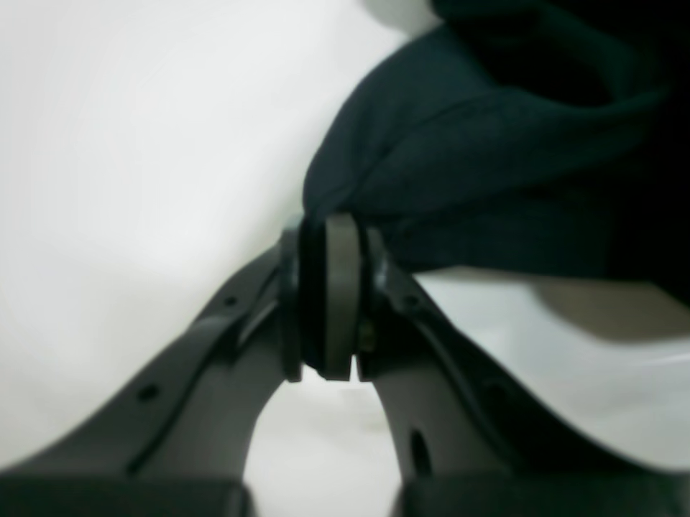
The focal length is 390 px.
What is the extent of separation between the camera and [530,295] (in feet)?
0.625

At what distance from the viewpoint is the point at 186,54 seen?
0.962 feet

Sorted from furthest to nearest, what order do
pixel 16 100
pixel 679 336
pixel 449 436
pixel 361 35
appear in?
pixel 16 100, pixel 361 35, pixel 679 336, pixel 449 436

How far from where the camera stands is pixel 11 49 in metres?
0.356

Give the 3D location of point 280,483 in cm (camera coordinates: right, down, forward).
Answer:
(-3.7, 12.8, 21.8)

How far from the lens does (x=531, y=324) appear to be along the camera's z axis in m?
0.190

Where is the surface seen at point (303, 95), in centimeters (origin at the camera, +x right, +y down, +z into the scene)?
(-2.7, -10.6, 25.4)

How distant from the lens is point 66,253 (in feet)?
0.981

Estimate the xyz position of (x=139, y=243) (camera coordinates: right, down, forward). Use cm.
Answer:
(-15.1, -1.1, 27.8)

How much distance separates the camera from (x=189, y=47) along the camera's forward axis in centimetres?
29.4

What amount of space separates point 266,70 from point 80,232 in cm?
19.2

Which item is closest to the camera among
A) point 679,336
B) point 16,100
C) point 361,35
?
point 679,336

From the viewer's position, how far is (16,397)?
0.291 meters

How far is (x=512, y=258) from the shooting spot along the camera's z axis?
0.583 ft

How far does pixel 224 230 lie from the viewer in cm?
25.6

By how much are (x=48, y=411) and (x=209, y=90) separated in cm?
26.9

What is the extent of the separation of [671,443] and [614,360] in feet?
0.124

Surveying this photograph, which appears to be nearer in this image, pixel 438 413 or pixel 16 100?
pixel 438 413

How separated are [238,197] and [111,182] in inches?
4.71

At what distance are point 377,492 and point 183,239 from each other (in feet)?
0.647

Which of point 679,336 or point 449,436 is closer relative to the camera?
point 449,436

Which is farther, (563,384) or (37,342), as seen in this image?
(37,342)

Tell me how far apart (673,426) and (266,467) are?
19.8cm
